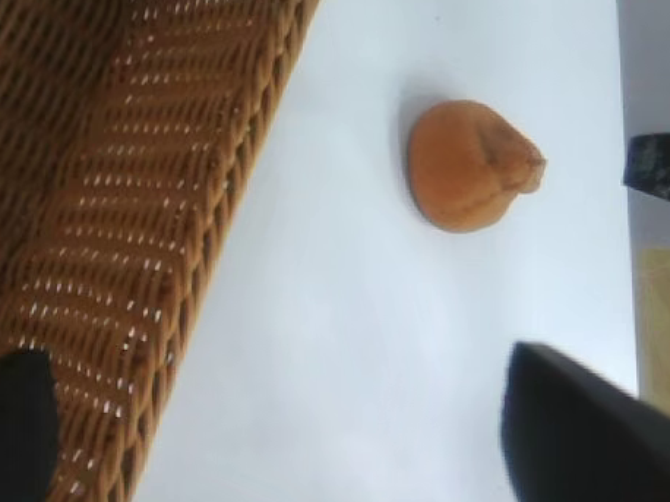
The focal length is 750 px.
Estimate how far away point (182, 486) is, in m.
0.359
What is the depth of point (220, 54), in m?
0.271
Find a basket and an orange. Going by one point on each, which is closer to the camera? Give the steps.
Basket: at (179, 223), depth ≈ 24.4 cm
Orange: at (470, 166), depth ≈ 44.7 cm
Compare the depths: 24.4 < 44.7
Closer: basket
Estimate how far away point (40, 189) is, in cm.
29.0
